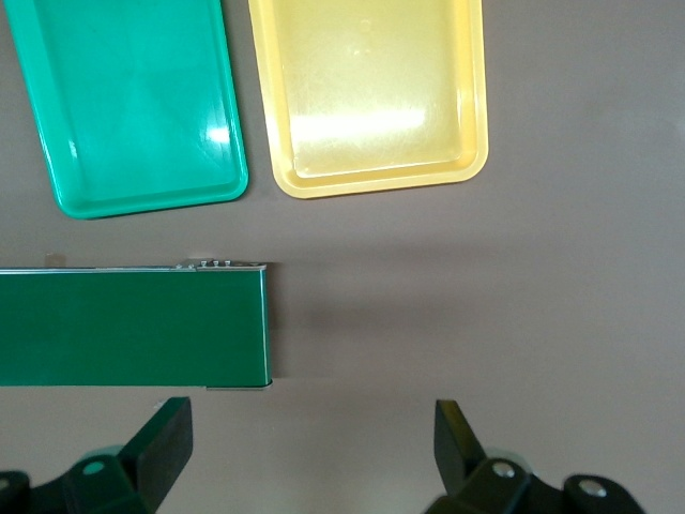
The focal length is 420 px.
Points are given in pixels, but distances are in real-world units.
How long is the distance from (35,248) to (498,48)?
2.171 ft

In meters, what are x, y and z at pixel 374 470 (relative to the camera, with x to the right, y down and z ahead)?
(0.043, 0.319, 0.620)

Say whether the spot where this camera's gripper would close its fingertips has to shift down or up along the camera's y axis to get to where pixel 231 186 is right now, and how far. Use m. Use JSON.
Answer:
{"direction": "up", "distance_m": 0.151}

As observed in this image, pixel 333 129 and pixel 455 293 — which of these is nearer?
pixel 333 129

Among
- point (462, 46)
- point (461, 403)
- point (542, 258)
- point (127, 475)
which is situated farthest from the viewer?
point (461, 403)

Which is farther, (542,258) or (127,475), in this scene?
(542,258)

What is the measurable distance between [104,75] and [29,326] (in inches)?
12.89

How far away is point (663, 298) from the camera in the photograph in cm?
55.8

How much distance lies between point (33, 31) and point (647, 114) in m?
0.76

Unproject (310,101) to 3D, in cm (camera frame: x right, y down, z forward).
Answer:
(-4.3, -19.7, 51.7)

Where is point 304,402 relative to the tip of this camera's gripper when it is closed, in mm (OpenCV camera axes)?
(-48, 148, 436)

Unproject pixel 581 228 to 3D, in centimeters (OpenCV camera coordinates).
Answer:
(31.2, -4.0, 54.2)

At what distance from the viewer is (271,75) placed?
0.49m

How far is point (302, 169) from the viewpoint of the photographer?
0.53 meters

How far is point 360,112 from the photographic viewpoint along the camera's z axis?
519 millimetres

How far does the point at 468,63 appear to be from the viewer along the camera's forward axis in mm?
491

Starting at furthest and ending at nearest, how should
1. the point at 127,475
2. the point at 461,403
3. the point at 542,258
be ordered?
the point at 461,403
the point at 542,258
the point at 127,475

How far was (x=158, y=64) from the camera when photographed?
0.51 m

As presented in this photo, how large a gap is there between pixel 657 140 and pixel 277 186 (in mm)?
487

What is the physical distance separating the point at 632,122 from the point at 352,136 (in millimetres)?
351

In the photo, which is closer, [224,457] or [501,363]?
[501,363]

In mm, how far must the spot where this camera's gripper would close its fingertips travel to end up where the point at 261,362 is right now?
373

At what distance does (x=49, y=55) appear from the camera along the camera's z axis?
514mm

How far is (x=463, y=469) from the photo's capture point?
11.4 centimetres

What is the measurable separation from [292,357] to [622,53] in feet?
1.88

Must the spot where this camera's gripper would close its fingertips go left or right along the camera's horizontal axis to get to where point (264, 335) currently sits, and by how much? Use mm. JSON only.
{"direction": "left", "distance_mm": 89}

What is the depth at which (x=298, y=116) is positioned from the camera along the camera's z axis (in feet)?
1.71
